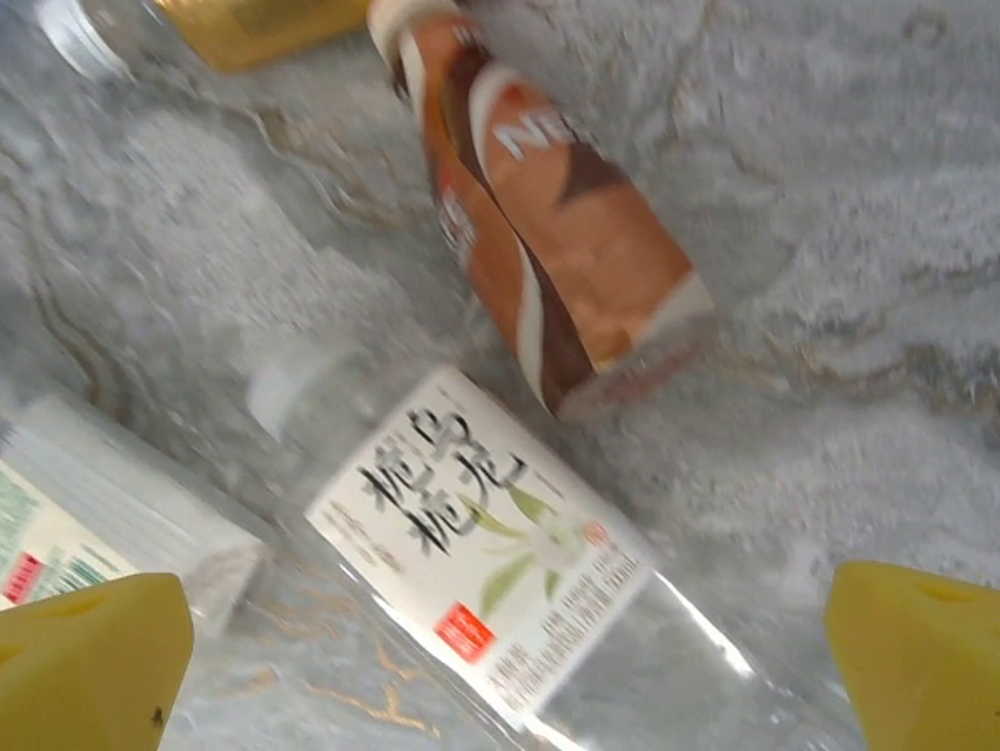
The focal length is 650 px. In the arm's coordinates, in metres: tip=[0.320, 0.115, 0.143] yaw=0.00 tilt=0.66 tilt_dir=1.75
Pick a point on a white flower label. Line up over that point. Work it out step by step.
White flower label: at (483, 560)
Going straight down, the gripper lands at: (549, 549)
Offset right in the picture ≈ -0.018 m
Offset up in the picture ≈ -0.003 m
Picture right, in the arm's axes = (cos(yaw), sin(yaw)) = (cos(0.00), sin(0.00)) = (1.000, 0.000)
Picture up, in the arm's axes = (-sin(yaw), cos(yaw)) = (0.000, 1.000)
Move = offset right · picture right + offset up · picture up = -0.018 · (1.000, 0.000) + (-0.003) · (0.000, 1.000) = (-0.018, -0.003) m
New position = tip + move = (0.320, 0.115) + (-0.018, -0.003) = (0.302, 0.112) m
Distance to move = √((-0.018)² + (-0.003)²) = 0.018 m
Lined up already (within 0.02 m)? 0.018 < 0.02, so yes
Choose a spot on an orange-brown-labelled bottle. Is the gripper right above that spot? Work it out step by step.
Orange-brown-labelled bottle: at (549, 252)
Going straight down, the gripper lands at: (549, 549)
Offset right in the picture ≈ 0.003 m
Offset up in the picture ≈ 0.075 m
Picture right, in the arm's axes = (cos(yaw), sin(yaw)) = (cos(0.00), sin(0.00)) = (1.000, 0.000)
Picture up, in the arm's axes = (-sin(yaw), cos(yaw)) = (0.000, 1.000)
Move = offset right · picture right + offset up · picture up = 0.003 · (1.000, 0.000) + 0.075 · (0.000, 1.000) = (0.003, 0.075) m
New position = tip + move = (0.320, 0.115) + (0.003, 0.075) = (0.323, 0.190) m
Distance to move = √(0.003² + 0.075²) = 0.075 m
Lined up (within 0.02 m)? 0.075 ≥ 0.02, so no
